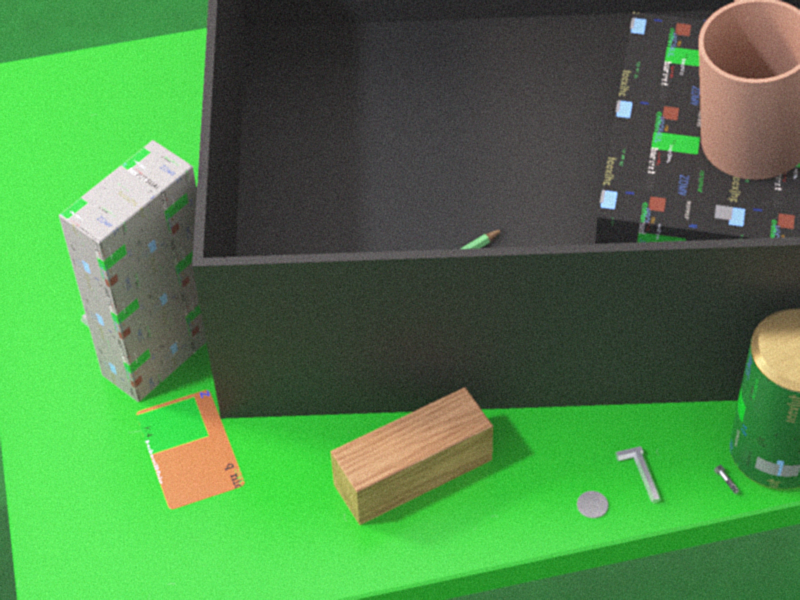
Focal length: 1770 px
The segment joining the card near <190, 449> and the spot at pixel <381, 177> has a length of 0.9 feet.
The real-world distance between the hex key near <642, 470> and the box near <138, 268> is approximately 1.2 feet.
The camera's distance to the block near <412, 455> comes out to 3.8 feet.
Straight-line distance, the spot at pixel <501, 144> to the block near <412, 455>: 1.1 feet.
